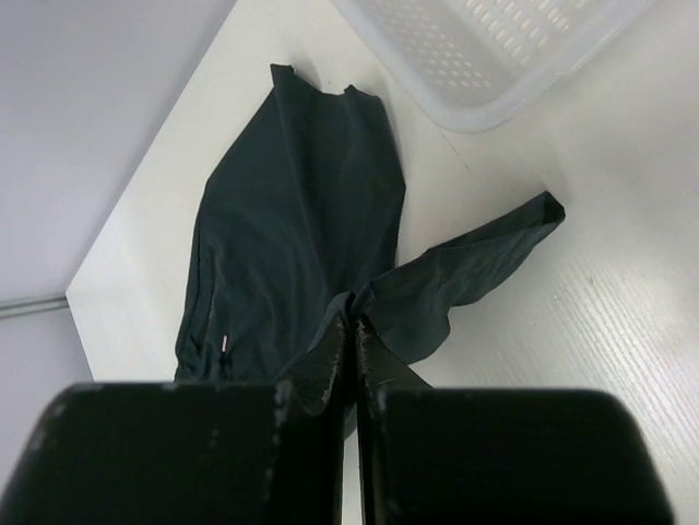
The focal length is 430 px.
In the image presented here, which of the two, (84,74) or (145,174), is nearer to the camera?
(84,74)

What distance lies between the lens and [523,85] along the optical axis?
230 mm

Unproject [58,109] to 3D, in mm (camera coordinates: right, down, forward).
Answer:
(-362, -179, 527)

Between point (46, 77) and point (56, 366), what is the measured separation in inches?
26.32

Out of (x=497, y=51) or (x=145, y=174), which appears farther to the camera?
(x=145, y=174)

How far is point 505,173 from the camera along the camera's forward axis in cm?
35.0

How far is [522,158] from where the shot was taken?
341mm

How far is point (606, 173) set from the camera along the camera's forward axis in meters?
0.306

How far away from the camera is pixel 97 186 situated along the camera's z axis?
2.263ft

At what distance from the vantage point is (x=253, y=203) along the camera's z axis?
0.500 metres

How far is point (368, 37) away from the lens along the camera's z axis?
0.932 feet

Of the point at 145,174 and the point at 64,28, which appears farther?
the point at 145,174

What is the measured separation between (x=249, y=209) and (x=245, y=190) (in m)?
0.024

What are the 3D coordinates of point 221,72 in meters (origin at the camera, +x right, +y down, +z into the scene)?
(-0.167, -0.236, 0.551)

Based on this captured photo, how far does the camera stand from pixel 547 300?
338 millimetres

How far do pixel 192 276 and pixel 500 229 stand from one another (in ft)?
1.462

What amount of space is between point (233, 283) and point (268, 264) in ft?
0.227

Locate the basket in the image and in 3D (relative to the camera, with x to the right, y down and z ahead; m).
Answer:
[481, 66], at (0.095, -0.137, 0.309)
